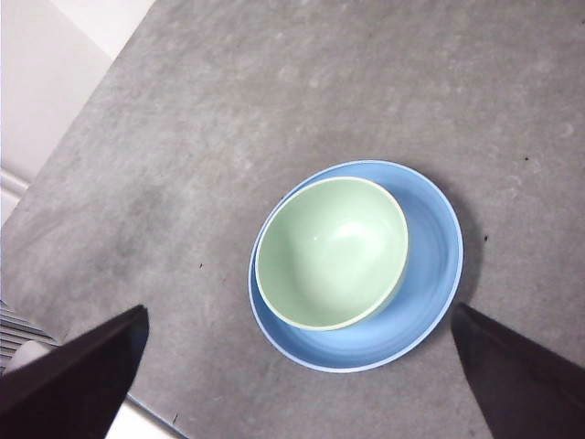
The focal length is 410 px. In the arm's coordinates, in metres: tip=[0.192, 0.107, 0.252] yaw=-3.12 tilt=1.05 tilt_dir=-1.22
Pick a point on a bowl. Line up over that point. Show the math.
Bowl: at (331, 253)
Where the gripper would land: (460, 423)
Offset right in the image: about -0.086 m
Offset up in the image: about 0.150 m
Image right, in the arm's axes = (cos(yaw), sin(yaw)) = (cos(-3.12), sin(-3.12)) = (-1.000, -0.022)
Image up, in the arm's axes = (-sin(yaw), cos(yaw)) = (0.022, -1.000)
Move = offset right * image right + offset up * image up = -0.086 * (-1.000, -0.022) + 0.150 * (0.022, -1.000) = (0.089, -0.148) m
New position = tip + move = (0.192, 0.107) + (0.089, -0.148) = (0.281, -0.041) m
Distance to move = sqrt(0.089^2 + (-0.148)^2) = 0.173 m
Lined up already (within 0.02 m)? 0.173 >= 0.02, so no
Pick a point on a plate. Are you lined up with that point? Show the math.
Plate: at (430, 275)
Where the gripper would land: (460, 423)
Offset right in the image: about 0.000 m
Offset up in the image: about 0.111 m
Image right, in the arm's axes = (cos(yaw), sin(yaw)) = (cos(-3.12), sin(-3.12)) = (-1.000, -0.022)
Image up, in the arm's axes = (-sin(yaw), cos(yaw)) = (0.022, -1.000)
Move = offset right * image right + offset up * image up = 0.000 * (-1.000, -0.022) + 0.111 * (0.022, -1.000) = (0.002, -0.111) m
New position = tip + move = (0.192, 0.107) + (0.002, -0.111) = (0.194, -0.004) m
Distance to move = sqrt(0.002^2 + (-0.111)^2) = 0.111 m
Lined up (within 0.02 m)? 0.111 >= 0.02, so no
